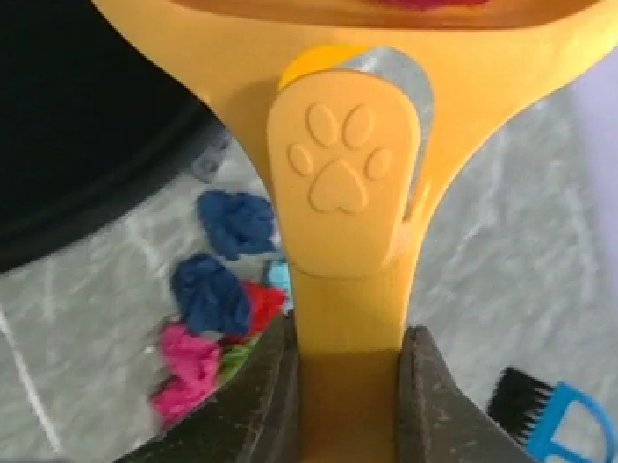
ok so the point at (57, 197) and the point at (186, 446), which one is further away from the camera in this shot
point at (57, 197)
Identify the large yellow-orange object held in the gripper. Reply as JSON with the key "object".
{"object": "scoop"}
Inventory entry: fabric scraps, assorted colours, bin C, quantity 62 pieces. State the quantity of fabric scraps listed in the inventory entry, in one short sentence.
The entry lists 62 pieces of fabric scraps.
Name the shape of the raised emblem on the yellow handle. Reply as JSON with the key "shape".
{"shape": "paw print"}
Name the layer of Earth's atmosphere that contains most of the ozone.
The stratosphere
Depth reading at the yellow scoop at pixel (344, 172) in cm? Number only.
11
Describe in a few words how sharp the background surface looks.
Somewhat blurry
